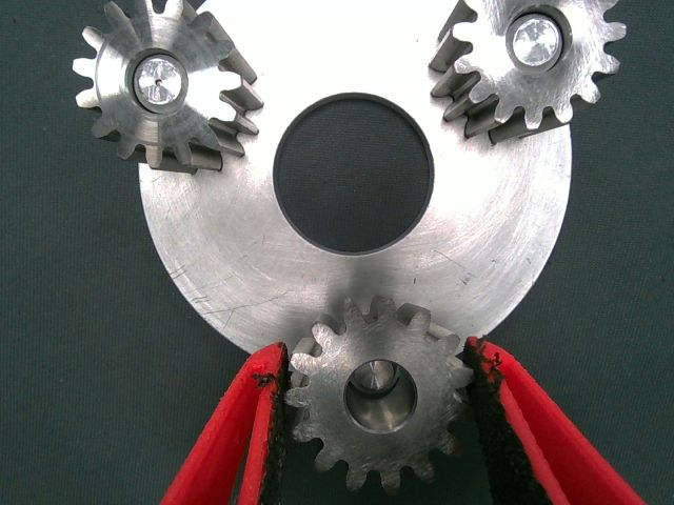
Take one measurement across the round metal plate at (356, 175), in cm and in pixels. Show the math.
Physical size ≈ 13.7 cm
Edges: (140, 175), (570, 175)
Size in the image = 570 - 140 = 430 px
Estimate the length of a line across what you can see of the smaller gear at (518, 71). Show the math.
Physical size ≈ 4.2 cm
Edges: (442, 71), (616, 71)
Size in the image = 616 - 442 = 174 px
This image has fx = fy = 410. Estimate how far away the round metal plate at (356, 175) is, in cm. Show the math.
Depth = focal length × physical size / size in the image = 410 × 13.7 / 430 = 13.1 cm
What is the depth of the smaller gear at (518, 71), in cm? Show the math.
Depth = focal length × physical size / size in the image = 410 × 4.2 / 174 = 9.9 cm
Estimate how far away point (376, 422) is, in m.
0.086
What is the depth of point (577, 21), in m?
0.095
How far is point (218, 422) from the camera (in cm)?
7.0
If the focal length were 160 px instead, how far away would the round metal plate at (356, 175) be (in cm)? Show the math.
Depth = focal length × physical size / size in the image = 160 × 13.7 / 430 = 5.1 cm
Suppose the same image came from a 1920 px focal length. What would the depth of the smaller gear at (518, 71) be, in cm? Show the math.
Depth = focal length × physical size / size in the image = 1920 × 4.2 / 174 = 46.3 cm
